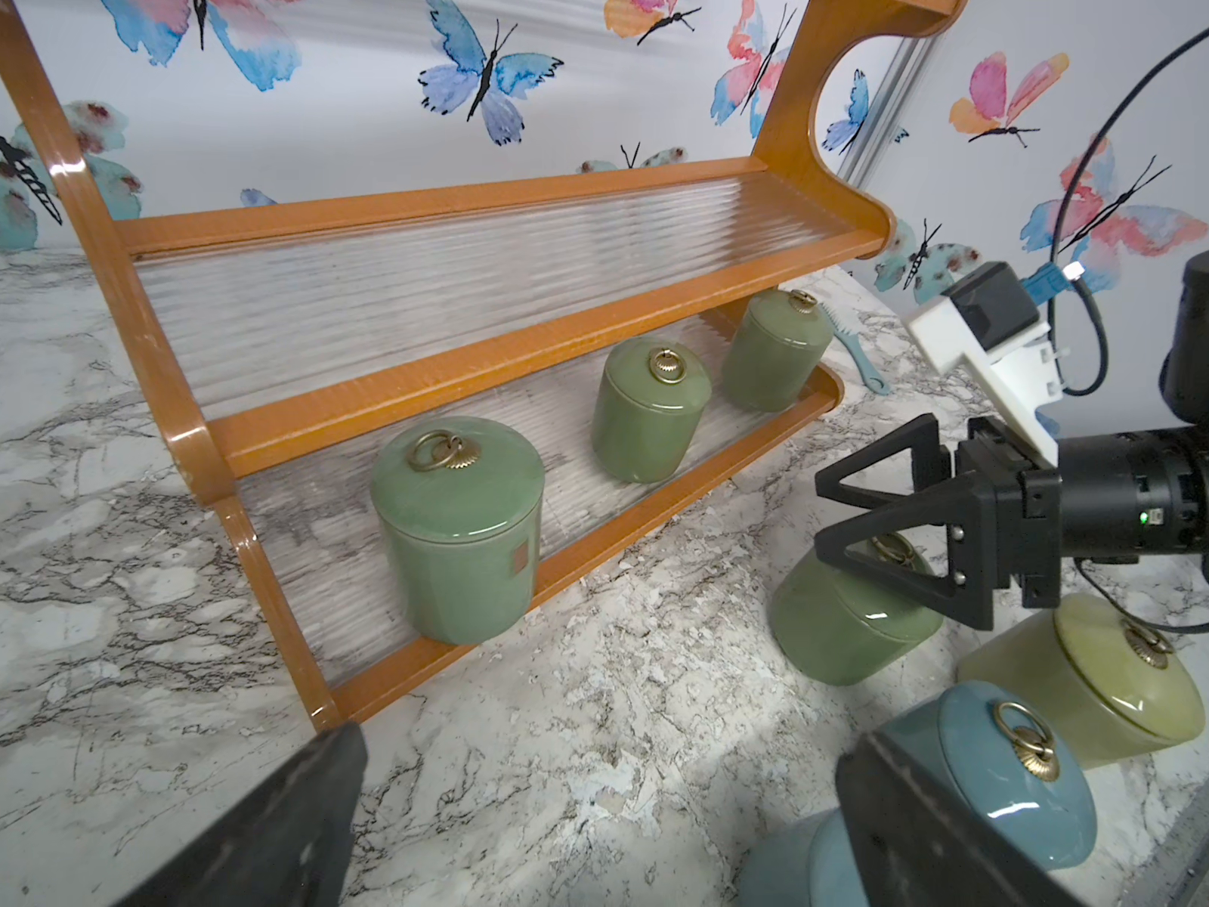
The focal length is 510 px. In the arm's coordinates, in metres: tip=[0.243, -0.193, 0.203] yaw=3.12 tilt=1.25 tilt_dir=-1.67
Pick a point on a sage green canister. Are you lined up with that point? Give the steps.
Sage green canister: at (844, 628)
Where the gripper would land if lowered vertically: (501, 889)
Gap right in the image ~ 0.169 m
Gap up in the image ~ 0.105 m
Image right, in the arm's axes = (cos(yaw), sin(yaw)) = (cos(3.12), sin(3.12)) = (-1.000, 0.022)
Image up, in the arm's axes = (-sin(yaw), cos(yaw)) = (-0.022, -1.000)
Move = gap right * image right + gap up * image up = 0.169 * (-1.000, 0.022) + 0.105 * (-0.022, -1.000) = (-0.171, -0.101) m
New position = tip + move = (0.243, -0.193) + (-0.171, -0.101) = (0.072, -0.294) m
Length of the move = sqrt((-0.171)**2 + (-0.101)**2) = 0.199 m
Lined up (within 0.02 m)? 0.199 >= 0.02, so no
